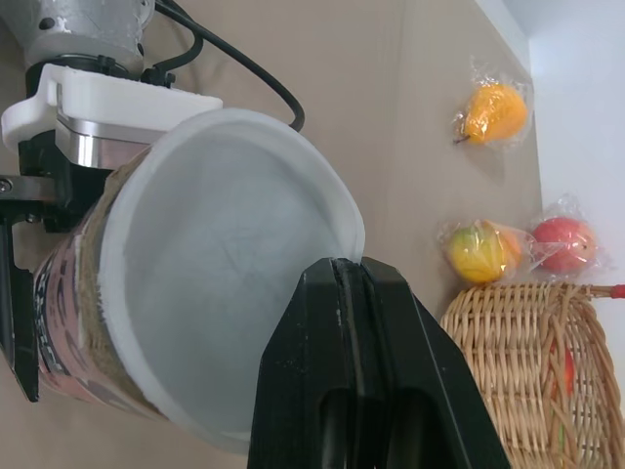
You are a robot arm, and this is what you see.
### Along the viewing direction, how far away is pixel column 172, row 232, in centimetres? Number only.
8.6

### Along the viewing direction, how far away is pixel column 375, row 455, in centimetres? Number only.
6.1

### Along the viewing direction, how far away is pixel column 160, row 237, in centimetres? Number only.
8.3

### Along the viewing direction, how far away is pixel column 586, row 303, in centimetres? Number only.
38.3

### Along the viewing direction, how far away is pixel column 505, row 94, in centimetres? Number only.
46.8

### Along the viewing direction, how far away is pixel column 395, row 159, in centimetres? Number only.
38.7

